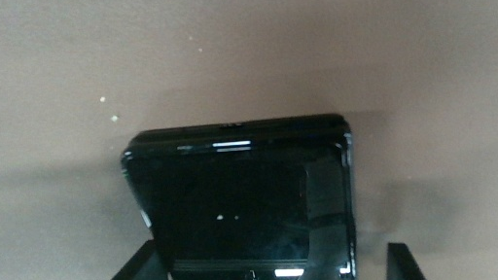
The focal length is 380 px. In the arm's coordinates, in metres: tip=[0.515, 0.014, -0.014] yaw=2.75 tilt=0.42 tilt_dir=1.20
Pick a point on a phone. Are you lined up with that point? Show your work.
Phone: at (247, 220)
Going straight down, the gripper lands at: (281, 251)
Offset right in the picture ~ -0.009 m
Offset up in the picture ~ 0.040 m
Picture right, in the arm's axes = (cos(yaw), sin(yaw)) = (cos(2.75), sin(2.75)) = (-0.924, 0.382)
Picture up, in the arm's axes = (-sin(yaw), cos(yaw)) = (-0.382, -0.924)
Move = offset right * picture right + offset up * picture up = -0.009 * (-0.924, 0.382) + 0.040 * (-0.382, -0.924) = (-0.007, -0.040) m
Target = tip + move = (0.515, 0.014) + (-0.007, -0.040) = (0.508, -0.026) m
Length of the move = sqrt((-0.007)**2 + (-0.040)**2) = 0.041 m
Lined up (within 0.02 m)? 0.041 >= 0.02, so no
